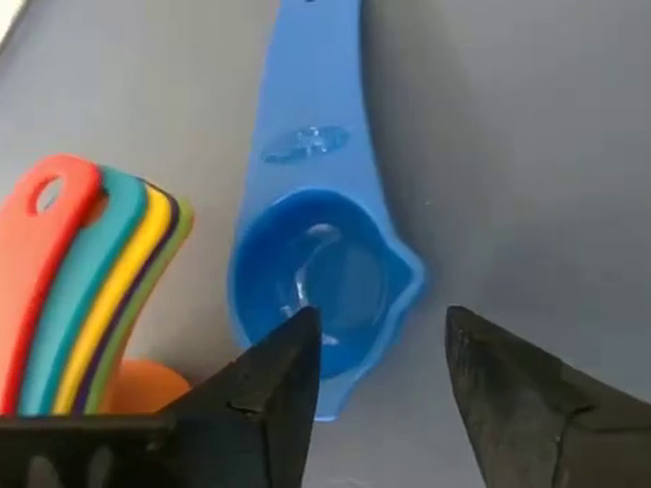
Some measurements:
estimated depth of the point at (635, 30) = 11 cm
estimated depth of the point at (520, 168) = 12 cm
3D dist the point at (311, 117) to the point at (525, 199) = 6 cm
